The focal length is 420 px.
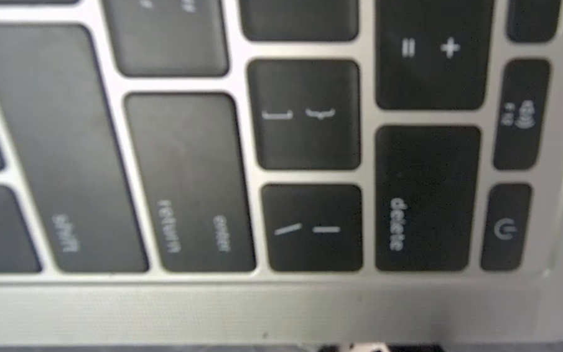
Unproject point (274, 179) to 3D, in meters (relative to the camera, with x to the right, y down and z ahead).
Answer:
(0.000, 0.000, 0.069)

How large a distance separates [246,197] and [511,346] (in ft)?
0.217

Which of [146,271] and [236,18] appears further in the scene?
[146,271]

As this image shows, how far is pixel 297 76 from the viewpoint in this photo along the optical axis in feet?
0.197

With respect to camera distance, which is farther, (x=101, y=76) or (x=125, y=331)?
(x=125, y=331)

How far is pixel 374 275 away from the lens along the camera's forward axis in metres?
0.074

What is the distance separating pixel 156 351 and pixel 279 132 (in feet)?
0.209

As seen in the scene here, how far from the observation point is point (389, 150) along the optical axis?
0.063m

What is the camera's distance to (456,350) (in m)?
0.090

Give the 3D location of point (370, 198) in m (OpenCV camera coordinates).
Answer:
(0.015, 0.003, 0.067)

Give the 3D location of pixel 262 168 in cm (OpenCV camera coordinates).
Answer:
(-0.2, -0.1, 6.8)

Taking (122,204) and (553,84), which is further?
(122,204)

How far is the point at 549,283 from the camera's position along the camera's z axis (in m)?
0.068

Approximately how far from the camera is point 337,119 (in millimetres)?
62

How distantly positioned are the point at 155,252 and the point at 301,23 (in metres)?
0.046

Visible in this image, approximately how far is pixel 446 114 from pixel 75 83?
5.5 cm

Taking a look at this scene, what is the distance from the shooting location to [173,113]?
2.64 inches

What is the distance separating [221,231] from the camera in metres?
0.075

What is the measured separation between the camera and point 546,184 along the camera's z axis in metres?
0.060
